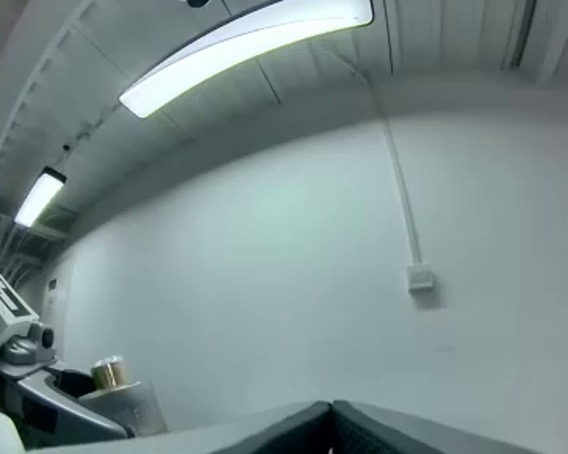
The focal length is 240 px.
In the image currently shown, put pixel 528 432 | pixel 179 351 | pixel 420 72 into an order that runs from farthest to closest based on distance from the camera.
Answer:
pixel 420 72
pixel 179 351
pixel 528 432

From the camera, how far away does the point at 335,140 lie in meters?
1.222

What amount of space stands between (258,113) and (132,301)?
1.461m

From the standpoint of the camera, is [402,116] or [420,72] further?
[420,72]

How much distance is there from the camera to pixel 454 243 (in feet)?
2.470

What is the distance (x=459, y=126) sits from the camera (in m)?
0.981

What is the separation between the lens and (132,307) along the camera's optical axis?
137.2 centimetres

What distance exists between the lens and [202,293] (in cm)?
115.0

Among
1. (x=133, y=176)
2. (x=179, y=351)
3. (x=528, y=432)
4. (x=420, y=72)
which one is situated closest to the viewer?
(x=528, y=432)

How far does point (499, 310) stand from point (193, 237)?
1498mm

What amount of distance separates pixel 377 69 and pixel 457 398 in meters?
1.759

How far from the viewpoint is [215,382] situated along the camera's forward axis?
0.913 meters

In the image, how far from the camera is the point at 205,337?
103.4cm

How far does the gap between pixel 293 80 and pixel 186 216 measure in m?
1.051

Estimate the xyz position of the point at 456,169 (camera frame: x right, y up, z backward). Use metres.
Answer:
(0.733, 0.289, -0.884)

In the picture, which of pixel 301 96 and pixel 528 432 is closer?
pixel 528 432

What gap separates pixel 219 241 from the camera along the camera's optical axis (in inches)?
48.86

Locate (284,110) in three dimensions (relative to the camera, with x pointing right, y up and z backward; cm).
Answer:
(-1.7, 74.7, -151.7)

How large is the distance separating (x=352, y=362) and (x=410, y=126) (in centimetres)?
114.3

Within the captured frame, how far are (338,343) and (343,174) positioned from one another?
0.755m

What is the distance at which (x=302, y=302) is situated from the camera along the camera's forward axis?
903 millimetres

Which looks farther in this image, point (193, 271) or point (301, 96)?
point (301, 96)

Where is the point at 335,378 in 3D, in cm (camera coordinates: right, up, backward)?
(17.2, -53.9, -71.8)
